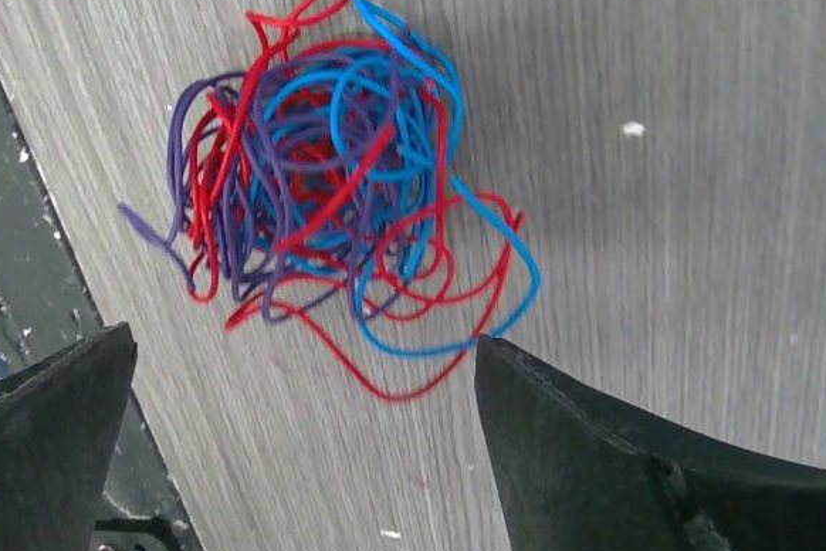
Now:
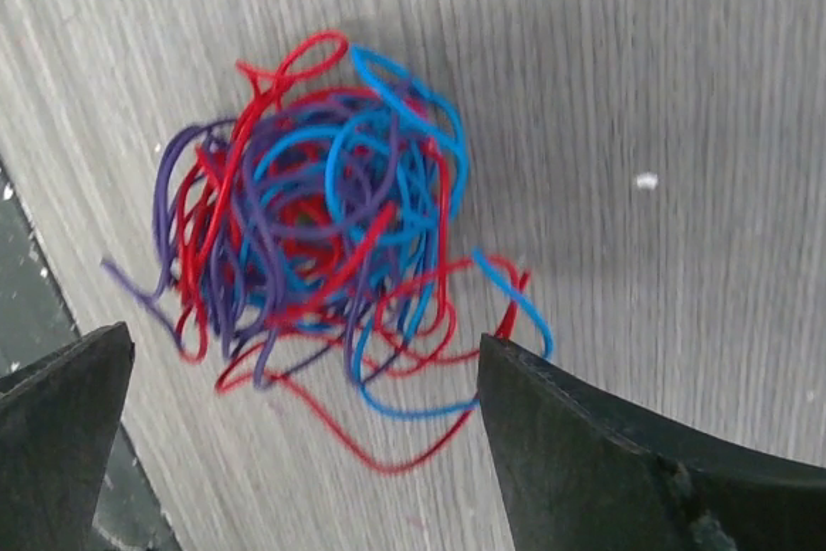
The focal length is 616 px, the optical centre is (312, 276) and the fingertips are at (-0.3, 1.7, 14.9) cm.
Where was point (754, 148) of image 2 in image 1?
[733, 94]
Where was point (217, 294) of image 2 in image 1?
[228, 235]
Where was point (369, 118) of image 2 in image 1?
[370, 63]
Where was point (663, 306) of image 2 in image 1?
[651, 253]
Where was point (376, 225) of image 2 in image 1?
[377, 158]
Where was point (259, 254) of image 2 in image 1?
[268, 192]
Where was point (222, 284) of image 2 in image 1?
[232, 225]
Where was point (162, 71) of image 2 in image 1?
[174, 32]
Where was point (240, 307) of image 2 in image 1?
[249, 248]
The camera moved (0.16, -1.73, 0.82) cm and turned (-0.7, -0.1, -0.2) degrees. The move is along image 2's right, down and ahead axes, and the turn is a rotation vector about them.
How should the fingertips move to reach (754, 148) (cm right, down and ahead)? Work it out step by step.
Match in image 1: (733, 94)
Lens distortion: small
Corrected for the turn = (733, 94) rotated by (0.7, 0.1, 0.2) degrees = (737, 87)
Shift in y = 87 - 148 = -61 px
Pixels from centre = 87 - 276 = -189 px
Depth = (focal length * move down - pixels from centre * move ahead) / shift = (616 * (-1.73) - (-189) * 0.82) / (-61) = (-1065.68 - (-154.98)) / (-61) = -910.7 / (-61) = 14.9 cm
Right of the camera ~ 10.8 cm
Down from the camera ~ -3.2 cm
From the fingertips = (right, down, depth) - fingertips = (10.8, -3.2, 14.9) - (-0.3, 1.7, 14.9) = (11.1, -4.9, 0.0) cm
If I closed now, would that point be between the fingertips? no
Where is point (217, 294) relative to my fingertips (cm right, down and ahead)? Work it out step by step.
Match in image 1: (228, 235)
Lens distortion: small
Corrected for the turn = (228, 235) rotated by (0.7, 0.1, 0.2) degrees = (229, 227)
Shift in y = 227 - 294 = -67 px
Pixels from centre = 227 - 276 = -49 px
Depth = (focal length * move down - pixels from centre * move ahead) / shift = (616 * (-1.73) - (-49) * 0.82) / (-67) = (-1065.68 - (-40.18)) / (-67) = -1025.5 / (-67) = 15.3 cm
Right of the camera = (x - centre x) * depth / focal length = (217 - 312) * 15.3 / 616 = -2.4 cm
Down from the camera = (y - centre y) * depth / focal length = (294 - 276) * 15.3 / 616 = 0.4 cm
From the fingertips = (right, down, depth) - fingertips = (-2.4, 0.4, 15.3) - (-0.3, 1.7, 14.9) = (-2.1, -1.3, 0.4) cm
If I closed now, would that point be between the fingertips? maybe
